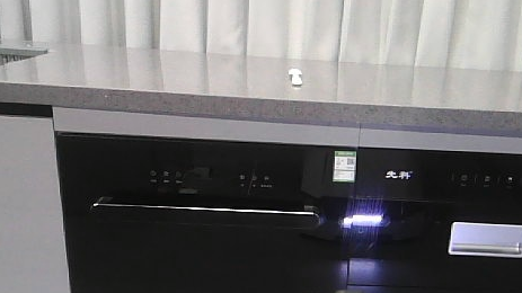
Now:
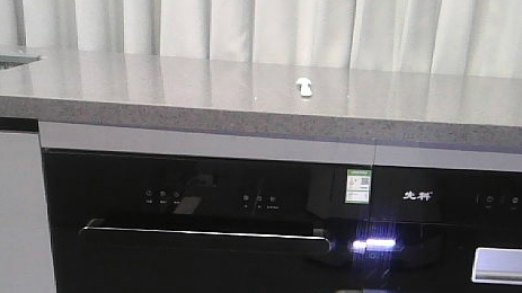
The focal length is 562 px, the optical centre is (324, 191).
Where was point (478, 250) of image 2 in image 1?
[454, 225]
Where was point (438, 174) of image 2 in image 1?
[417, 154]
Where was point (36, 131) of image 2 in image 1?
[50, 116]
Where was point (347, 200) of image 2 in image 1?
[335, 179]
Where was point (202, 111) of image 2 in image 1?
[202, 97]
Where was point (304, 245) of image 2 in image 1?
[295, 219]
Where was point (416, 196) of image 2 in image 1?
[397, 175]
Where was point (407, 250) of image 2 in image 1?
[391, 225]
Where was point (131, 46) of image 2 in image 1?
[132, 41]
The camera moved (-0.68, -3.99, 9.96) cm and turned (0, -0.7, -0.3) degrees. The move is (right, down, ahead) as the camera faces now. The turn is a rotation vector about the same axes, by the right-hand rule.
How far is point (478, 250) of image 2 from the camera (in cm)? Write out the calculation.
In image 1: (454, 225)
Lens distortion: small
Corrected for the turn = (454, 225) rotated by (0, 0.7, 0.3) degrees = (461, 226)
Shift in y = 226 - 250 = -24 px
Pixels from centre = 226 - 191 = 35 px
Depth = (focal length * move down - pixels from centre * move ahead) / shift = (562 * (-3.99) - 35 * 9.96) / (-24) = (-2242.38 - 348.6) / (-24) = -2590.98 / (-24) = 108.0 cm
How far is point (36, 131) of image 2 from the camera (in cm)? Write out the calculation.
In image 1: (50, 116)
Lens distortion: small
Corrected for the turn = (50, 116) rotated by (0, 0.7, 0.3) degrees = (59, 115)
Shift in x = 59 - 36 = 23 px
Pixels from centre = 59 - 324 = -265 px
Depth = (focal length * move right - pixels from centre * move ahead) / shift = (562 * (-0.68) - (-265) * 9.96) / 23 = (-382.16 - (-2639.4)) / 23 = 2257.24 / 23 = 98.1 cm
